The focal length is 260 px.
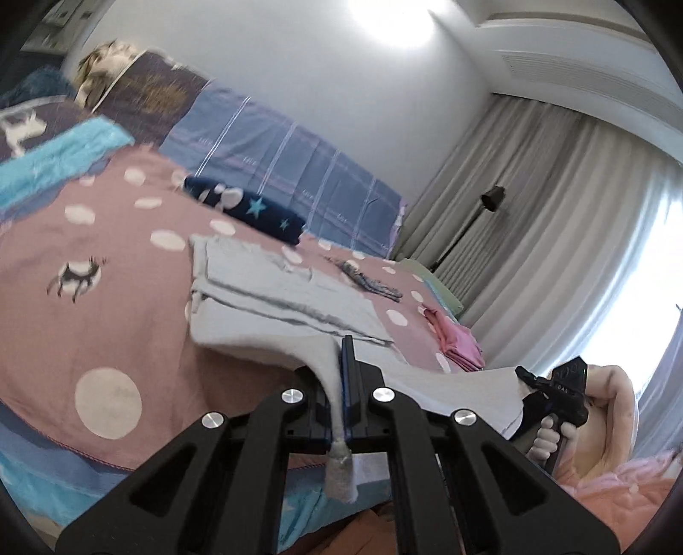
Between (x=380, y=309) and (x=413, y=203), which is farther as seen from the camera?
(x=413, y=203)

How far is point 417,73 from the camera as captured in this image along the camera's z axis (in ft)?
4.600

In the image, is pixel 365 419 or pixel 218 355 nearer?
pixel 365 419

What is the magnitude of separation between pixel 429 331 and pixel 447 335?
0.207 ft

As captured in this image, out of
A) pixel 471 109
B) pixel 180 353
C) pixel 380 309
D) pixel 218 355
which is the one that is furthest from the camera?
pixel 471 109

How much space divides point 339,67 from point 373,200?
90.6cm

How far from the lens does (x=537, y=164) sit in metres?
1.260

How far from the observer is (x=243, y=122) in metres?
1.096

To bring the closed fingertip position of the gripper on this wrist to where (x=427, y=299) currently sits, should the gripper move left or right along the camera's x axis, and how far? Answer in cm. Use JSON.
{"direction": "right", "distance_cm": 42.3}

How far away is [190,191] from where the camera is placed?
632 millimetres

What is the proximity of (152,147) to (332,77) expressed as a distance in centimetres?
114.3

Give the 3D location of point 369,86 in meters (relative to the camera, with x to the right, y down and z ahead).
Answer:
(0.190, -1.224, 1.365)

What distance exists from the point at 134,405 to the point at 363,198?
1.561 metres

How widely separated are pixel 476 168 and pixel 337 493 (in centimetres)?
207.4

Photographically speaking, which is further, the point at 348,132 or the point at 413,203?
the point at 413,203

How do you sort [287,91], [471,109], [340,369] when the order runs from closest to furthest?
1. [340,369]
2. [287,91]
3. [471,109]

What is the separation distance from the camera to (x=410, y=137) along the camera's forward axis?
167.1cm

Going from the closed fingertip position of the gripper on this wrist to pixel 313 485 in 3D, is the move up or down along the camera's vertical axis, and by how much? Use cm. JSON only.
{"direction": "down", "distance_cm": 17.6}

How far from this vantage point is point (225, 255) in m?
0.458

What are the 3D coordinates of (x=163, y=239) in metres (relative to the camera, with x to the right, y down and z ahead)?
(-0.304, -0.066, 0.382)

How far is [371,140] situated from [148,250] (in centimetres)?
159.6

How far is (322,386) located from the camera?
8.9 centimetres

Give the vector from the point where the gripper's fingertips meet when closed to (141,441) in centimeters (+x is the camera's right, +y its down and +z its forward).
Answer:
(-15.8, 9.7, 0.5)

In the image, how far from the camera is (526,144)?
1.343 meters

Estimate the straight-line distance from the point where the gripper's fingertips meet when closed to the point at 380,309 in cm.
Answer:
60.7

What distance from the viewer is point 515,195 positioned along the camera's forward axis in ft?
4.453

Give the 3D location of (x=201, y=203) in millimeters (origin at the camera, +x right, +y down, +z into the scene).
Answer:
(-385, -207, 647)
